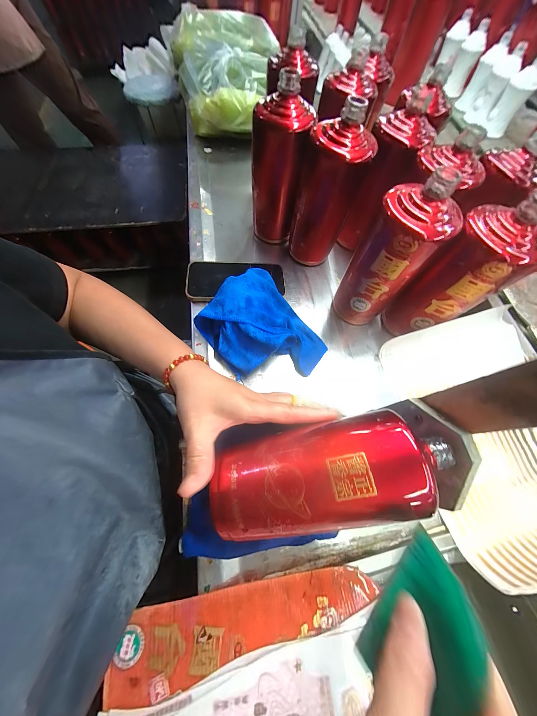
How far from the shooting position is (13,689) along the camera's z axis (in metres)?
0.13

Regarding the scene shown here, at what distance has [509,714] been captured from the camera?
0.326 ft

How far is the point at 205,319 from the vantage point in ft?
1.03

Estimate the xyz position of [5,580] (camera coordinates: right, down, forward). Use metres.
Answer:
(-0.153, 0.130, 0.131)

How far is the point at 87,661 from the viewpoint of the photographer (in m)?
0.18

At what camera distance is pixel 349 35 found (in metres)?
0.53

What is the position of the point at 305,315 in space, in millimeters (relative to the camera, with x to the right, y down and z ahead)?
(65, -75, 396)

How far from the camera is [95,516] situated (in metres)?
0.18

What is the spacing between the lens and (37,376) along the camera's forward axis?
17.3 cm

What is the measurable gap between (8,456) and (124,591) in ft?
0.52

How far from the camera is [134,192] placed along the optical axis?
3.236ft

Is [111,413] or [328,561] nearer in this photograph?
[111,413]

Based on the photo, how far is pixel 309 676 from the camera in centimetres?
19.9

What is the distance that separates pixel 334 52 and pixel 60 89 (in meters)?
0.98

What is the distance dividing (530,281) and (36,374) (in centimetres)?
66.5

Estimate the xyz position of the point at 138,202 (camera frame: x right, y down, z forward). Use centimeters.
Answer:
(-56.7, -68.1, 98.5)

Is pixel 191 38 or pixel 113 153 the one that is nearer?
pixel 191 38

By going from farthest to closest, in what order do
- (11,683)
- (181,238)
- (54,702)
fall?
(181,238) > (54,702) > (11,683)

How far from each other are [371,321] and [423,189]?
186 millimetres

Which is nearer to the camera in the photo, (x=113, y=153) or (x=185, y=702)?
(x=185, y=702)

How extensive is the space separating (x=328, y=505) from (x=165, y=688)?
0.725ft

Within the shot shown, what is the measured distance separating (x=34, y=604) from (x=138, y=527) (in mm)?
83

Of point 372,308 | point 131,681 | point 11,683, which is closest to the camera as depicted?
point 11,683
